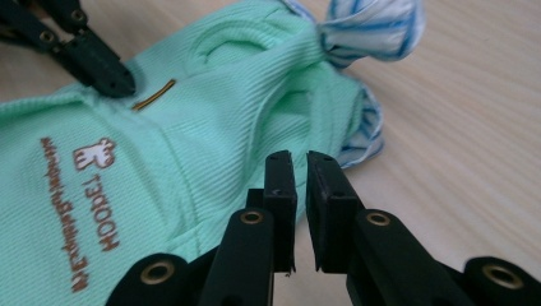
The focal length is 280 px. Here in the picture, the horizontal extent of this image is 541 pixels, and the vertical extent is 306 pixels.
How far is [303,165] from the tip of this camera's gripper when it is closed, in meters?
0.032

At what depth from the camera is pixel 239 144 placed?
0.439ft

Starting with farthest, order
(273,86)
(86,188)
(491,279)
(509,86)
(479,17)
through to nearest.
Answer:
(479,17) > (509,86) > (86,188) > (273,86) > (491,279)

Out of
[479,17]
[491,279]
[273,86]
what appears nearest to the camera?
[491,279]

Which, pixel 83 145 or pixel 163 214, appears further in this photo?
pixel 83 145

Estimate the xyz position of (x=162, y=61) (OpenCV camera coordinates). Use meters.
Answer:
(-0.074, -0.062, 0.189)

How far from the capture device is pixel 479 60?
19.3 cm

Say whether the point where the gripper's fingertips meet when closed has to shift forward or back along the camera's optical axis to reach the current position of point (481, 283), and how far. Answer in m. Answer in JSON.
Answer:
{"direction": "back", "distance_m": 0.062}

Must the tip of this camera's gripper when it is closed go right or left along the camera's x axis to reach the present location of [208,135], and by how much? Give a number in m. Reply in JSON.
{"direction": "left", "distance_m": 0.041}

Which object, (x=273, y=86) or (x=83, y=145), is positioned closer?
(x=273, y=86)

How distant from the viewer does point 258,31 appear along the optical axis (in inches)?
7.09

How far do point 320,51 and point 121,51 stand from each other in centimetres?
15.3

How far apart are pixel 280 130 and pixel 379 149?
0.197ft

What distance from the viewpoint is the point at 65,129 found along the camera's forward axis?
0.574ft

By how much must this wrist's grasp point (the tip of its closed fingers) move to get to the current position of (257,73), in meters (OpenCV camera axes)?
(-0.015, -0.044, 0.020)

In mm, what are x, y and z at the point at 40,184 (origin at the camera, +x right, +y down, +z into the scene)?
(-134, 18, 161)

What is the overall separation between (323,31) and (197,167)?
0.092m

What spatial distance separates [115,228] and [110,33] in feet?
0.521

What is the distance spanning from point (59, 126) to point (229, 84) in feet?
0.392

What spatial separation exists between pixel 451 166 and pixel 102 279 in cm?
19.7

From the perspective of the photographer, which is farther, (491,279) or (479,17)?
(479,17)

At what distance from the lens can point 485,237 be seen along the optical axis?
14.1cm

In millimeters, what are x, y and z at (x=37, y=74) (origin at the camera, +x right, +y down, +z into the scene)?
(-170, -57, 202)

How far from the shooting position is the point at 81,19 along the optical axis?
0.161m

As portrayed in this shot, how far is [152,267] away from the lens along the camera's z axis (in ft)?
0.185

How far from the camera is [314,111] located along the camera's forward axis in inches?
5.95

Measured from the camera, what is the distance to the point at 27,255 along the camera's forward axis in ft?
0.471
